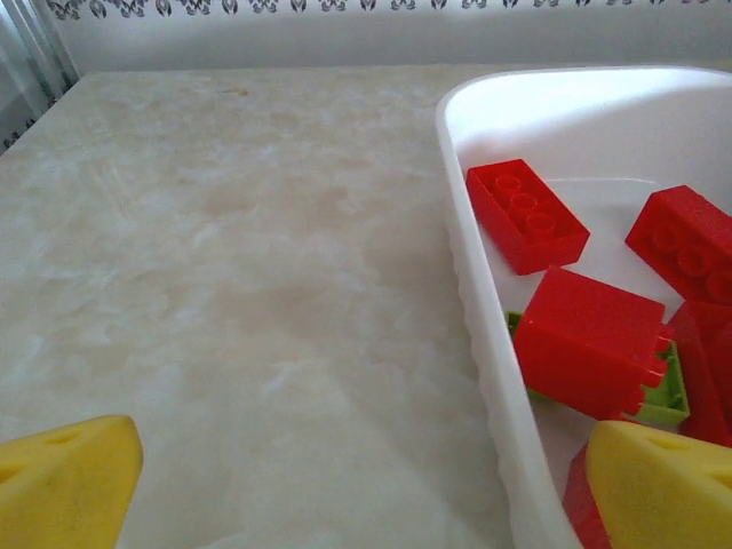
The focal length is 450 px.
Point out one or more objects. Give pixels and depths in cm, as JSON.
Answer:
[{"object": "white tub", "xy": [480, 309], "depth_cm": 13.0}, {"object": "lime green lego", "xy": [669, 396], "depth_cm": 16.3}]

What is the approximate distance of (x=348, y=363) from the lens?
19.2 centimetres

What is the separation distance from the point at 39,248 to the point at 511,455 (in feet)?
0.87

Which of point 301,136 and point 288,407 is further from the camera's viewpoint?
point 301,136

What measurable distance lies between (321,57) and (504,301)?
0.31 m

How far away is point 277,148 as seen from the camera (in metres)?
0.31

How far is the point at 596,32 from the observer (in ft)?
1.26

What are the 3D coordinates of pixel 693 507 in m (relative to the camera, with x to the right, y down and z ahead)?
(0.050, 0.034, 0.066)

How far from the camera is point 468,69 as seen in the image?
38.2 cm

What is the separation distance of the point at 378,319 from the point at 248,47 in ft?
1.07

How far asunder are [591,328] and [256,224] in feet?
0.59

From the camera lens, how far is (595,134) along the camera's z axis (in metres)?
0.24

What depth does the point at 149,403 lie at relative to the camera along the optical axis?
0.18m

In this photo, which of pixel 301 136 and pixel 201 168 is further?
pixel 301 136

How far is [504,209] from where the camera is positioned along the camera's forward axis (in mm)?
227

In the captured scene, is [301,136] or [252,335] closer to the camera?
[252,335]

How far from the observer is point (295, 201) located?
26.7 cm

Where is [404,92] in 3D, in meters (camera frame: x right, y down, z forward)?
(0.036, -0.148, 0.356)
